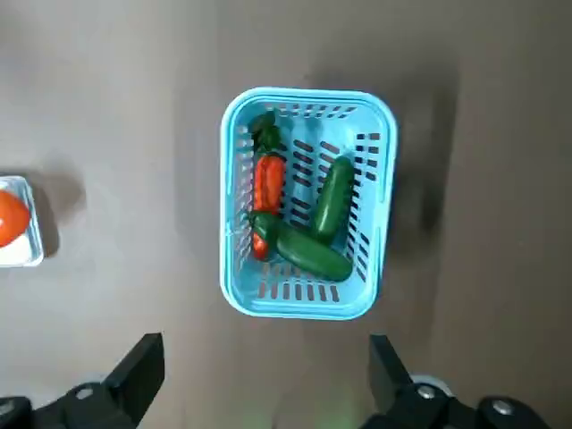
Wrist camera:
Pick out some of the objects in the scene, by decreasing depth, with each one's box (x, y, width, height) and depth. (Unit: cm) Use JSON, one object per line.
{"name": "clear plastic tray", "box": [0, 175, 44, 93], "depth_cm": 54.4}
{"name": "blue plastic basket", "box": [220, 88, 177, 232], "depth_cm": 53.6}
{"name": "green cucumber", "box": [310, 156, 44, 90], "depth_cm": 51.6}
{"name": "green cucumber", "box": [248, 211, 104, 71], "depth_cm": 50.3}
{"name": "orange tomato", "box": [0, 190, 30, 58], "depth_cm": 48.9}

